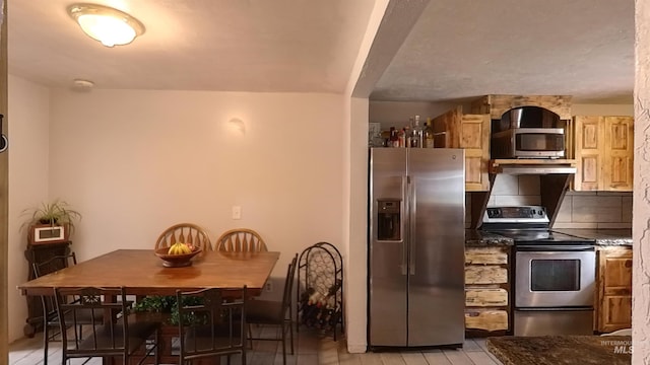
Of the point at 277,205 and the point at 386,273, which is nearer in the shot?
the point at 386,273

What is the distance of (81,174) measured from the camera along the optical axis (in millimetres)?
3666

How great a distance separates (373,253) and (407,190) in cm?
59

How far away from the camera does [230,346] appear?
7.12ft

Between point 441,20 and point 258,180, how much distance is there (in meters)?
2.31

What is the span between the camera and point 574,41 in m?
2.24

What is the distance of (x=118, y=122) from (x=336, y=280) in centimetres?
258

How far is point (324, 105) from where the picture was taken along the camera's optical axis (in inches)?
147

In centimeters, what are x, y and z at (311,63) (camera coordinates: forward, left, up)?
(276, 10, 87)

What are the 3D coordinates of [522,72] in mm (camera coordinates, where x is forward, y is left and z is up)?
(2854, -1480, 825)

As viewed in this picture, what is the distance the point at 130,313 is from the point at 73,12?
196 centimetres

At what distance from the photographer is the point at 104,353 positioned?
6.86ft

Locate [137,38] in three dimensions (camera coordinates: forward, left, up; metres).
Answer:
(2.30, 1.13, 0.88)

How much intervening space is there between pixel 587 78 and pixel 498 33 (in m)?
1.41

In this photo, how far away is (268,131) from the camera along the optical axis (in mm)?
3732

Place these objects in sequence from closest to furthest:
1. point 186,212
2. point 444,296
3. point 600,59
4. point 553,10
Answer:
point 553,10 → point 600,59 → point 444,296 → point 186,212

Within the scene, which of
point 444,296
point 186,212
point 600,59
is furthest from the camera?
point 186,212

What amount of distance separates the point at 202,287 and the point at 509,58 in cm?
244

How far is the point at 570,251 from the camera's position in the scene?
3.31m

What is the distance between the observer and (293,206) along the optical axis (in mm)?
3738

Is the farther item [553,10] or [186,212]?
[186,212]

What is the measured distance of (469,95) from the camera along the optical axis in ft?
11.7

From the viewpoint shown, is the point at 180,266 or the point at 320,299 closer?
the point at 180,266
